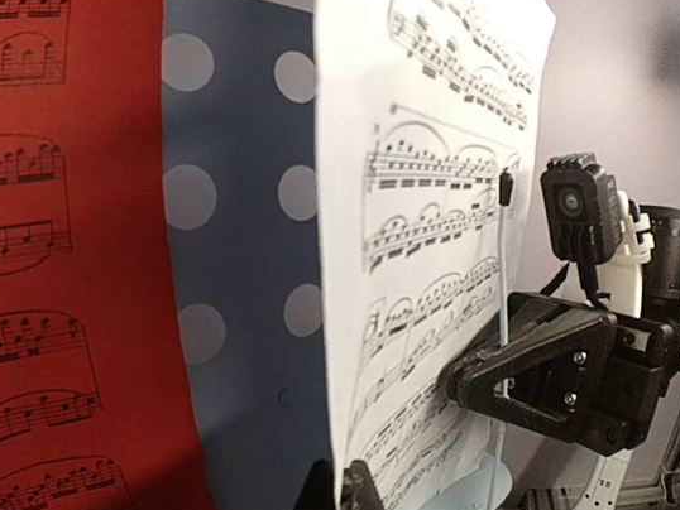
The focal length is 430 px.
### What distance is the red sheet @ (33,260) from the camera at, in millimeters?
The depth of the red sheet @ (33,260) is 91 mm.

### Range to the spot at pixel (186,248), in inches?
The estimated depth of the spot at pixel (186,248) from the camera is 4.8 in.

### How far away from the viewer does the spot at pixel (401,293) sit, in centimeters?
The spot at pixel (401,293) lies at roughly 12.2 cm from the camera.

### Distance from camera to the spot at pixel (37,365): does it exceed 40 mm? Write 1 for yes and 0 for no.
1

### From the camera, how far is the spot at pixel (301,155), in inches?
The distance between the lens and the spot at pixel (301,155) is 5.9 in.

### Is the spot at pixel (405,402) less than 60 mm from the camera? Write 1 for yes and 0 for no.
0

